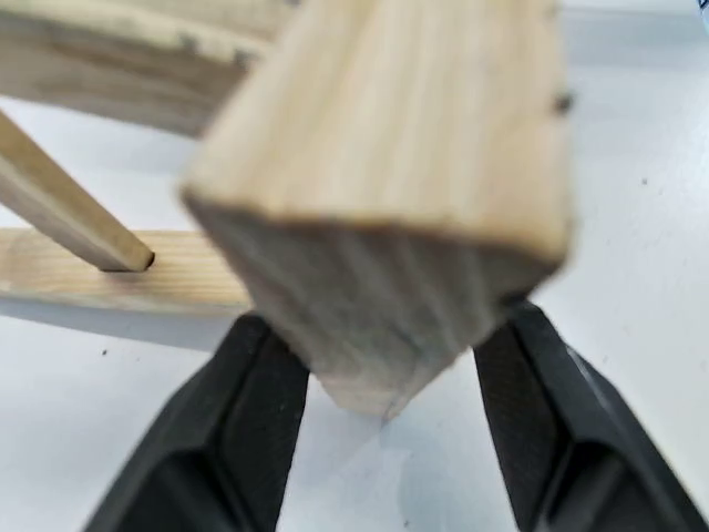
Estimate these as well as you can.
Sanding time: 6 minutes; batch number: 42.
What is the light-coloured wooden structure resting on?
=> It is resting on a white surface.
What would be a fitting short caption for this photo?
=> A close-up of pale wooden pieces seen from a gripper's camera.
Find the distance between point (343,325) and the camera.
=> Approximately 6.0 cm.
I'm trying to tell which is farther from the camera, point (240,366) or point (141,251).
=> It would be point (141,251).
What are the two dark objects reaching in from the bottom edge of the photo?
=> They are the black fingers of a gripper.
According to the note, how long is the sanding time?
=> The sanding time is 6 minutes.
